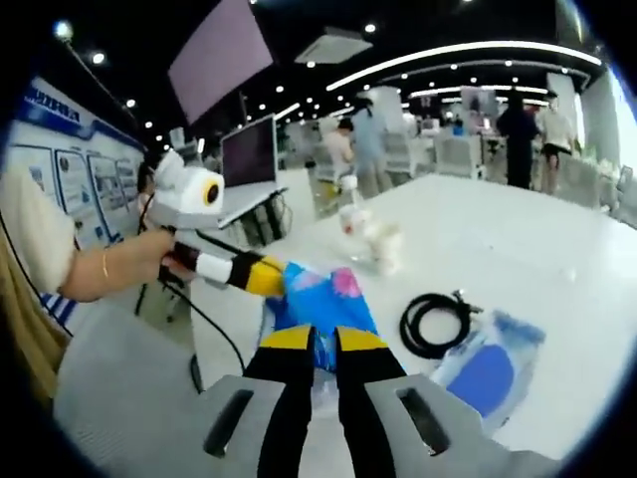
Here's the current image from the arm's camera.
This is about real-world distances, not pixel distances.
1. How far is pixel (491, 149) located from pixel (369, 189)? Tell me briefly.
Around 194 cm, point to point.
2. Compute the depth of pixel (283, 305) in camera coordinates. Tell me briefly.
The depth is 19 cm.
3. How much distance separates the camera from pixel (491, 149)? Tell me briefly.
Roughly 205 cm from the viewpoint.
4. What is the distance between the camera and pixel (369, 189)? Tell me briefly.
Close to 289 cm.
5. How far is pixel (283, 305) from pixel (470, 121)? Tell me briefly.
Roughly 331 cm.
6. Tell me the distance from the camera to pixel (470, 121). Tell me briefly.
About 212 cm.
